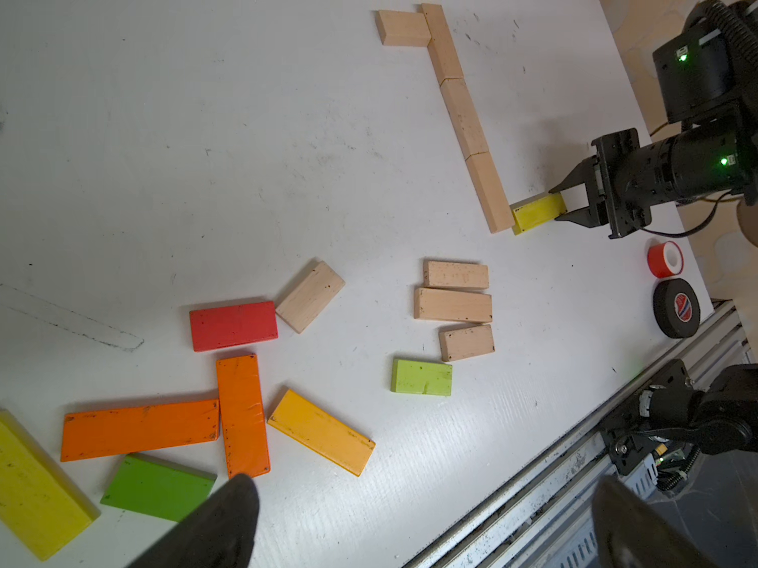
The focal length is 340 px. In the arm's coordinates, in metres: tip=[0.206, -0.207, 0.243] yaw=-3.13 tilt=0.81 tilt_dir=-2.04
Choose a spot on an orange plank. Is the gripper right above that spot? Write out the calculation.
Orange plank: pixel (139, 426)
Spot straight below the gripper: (313, 423)
Gap right in the image ≈ -0.117 m
Gap up in the image ≈ 0.002 m
Image right, in the arm's axes = (cos(yaw), sin(yaw)) = (cos(-3.13), sin(-3.13)) = (-1.000, -0.012)
Image up, in the arm's axes = (-sin(yaw), cos(yaw)) = (0.012, -1.000)
Move = gap right × image right + gap up × image up = -0.117 × (-1.000, -0.012) + 0.002 × (0.012, -1.000) = (0.117, -0.001) m
Goal = tip + move = (0.206, -0.207) + (0.117, -0.001) = (0.323, -0.208) m
Length of the move = √(0.117² + (-0.001)²) = 0.117 m
Lined up (within 0.02 m)? 0.117 ≥ 0.02, so no
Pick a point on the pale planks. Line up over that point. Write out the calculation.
Pale planks: pixel (459, 113)
Spot straight below the gripper: (313, 423)
Gap right in the image ≈ 0.141 m
Gap up in the image ≈ 0.323 m
Image right, in the arm's axes = (cos(yaw), sin(yaw)) = (cos(-3.13), sin(-3.13)) = (-1.000, -0.012)
Image up, in the arm's axes = (-sin(yaw), cos(yaw)) = (0.012, -1.000)
Move = gap right × image right + gap up × image up = 0.141 × (-1.000, -0.012) + 0.323 × (0.012, -1.000) = (-0.137, -0.325) m
Goal = tip + move = (0.206, -0.207) + (-0.137, -0.325) = (0.069, -0.532) m
Length of the move = √((-0.137)² + (-0.325)²) = 0.353 m
Already lined up (within 0.02 m)? 0.353 ≥ 0.02, so no
